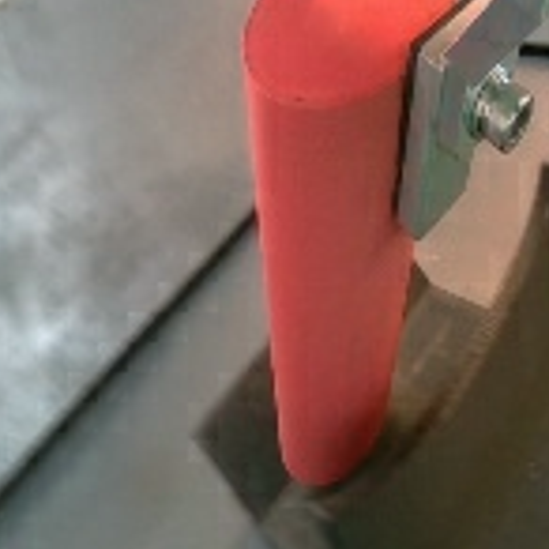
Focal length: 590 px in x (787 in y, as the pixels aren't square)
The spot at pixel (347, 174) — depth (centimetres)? The distance from the camera to the spot at pixel (347, 174) is 11.9 cm.
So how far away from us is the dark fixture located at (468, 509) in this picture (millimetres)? The estimated depth of the dark fixture located at (468, 509) from the camera is 194 mm.
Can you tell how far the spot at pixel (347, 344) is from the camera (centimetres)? The z-distance from the camera to the spot at pixel (347, 344) is 15.7 cm.
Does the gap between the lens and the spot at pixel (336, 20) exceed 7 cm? yes
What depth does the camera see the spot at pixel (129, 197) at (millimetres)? Along the camera's viewing axis, the spot at pixel (129, 197) is 386 mm out.
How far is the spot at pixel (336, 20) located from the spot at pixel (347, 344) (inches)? The segment joining the spot at pixel (336, 20) and the spot at pixel (347, 344) has a length of 2.6 in.
